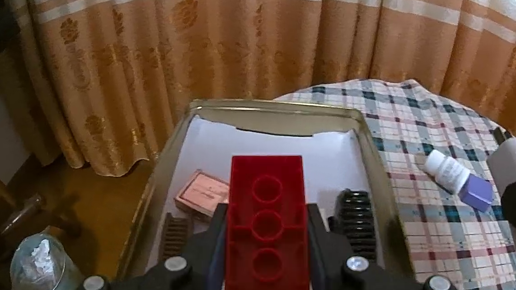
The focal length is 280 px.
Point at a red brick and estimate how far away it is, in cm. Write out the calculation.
Position in the image: (266, 229)
Edges: (226, 230), (307, 230)
Apparent size = 307 − 226 = 81 px
Actual size ≈ 3.2 cm
Depth = focal length × actual size / apparent size = 280 × 3.2 / 81 = 11.1 cm
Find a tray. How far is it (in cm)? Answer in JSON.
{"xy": [274, 107], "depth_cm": 31.2}
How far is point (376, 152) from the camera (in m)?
0.248
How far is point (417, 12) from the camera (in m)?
0.493
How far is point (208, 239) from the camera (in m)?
0.092
